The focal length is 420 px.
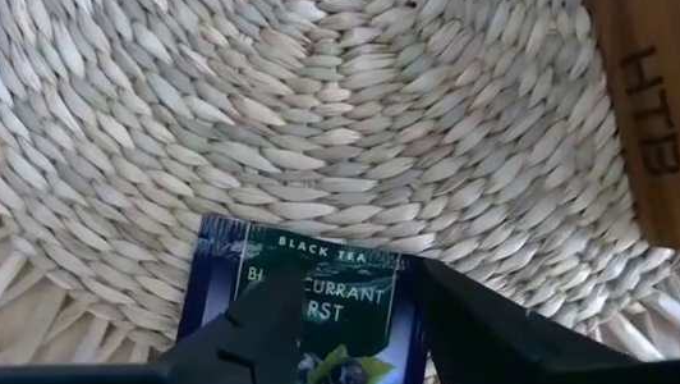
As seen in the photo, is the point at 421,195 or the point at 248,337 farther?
the point at 421,195

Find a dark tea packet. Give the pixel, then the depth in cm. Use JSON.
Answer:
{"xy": [340, 298], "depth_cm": 9.5}

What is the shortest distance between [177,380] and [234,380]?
0.058 ft

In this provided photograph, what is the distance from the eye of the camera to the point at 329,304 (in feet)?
0.314

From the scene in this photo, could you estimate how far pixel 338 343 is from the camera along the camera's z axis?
9.6 centimetres

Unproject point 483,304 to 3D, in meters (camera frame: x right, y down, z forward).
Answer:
(0.027, 0.021, 0.077)

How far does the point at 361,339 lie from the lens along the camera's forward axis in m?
0.096

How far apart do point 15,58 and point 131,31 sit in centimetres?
2.7

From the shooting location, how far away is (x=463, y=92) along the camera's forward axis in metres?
0.101

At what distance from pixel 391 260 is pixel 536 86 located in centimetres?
5.5

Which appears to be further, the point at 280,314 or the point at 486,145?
the point at 486,145

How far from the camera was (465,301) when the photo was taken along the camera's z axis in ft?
0.258

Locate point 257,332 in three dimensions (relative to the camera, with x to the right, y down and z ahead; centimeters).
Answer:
(-1.3, 2.2, 6.5)

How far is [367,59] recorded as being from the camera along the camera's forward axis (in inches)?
3.94

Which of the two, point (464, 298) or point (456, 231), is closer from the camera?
point (464, 298)

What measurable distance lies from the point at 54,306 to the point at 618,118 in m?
0.145

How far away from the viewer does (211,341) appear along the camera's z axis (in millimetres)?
62

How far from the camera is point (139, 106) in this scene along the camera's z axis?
0.319 feet
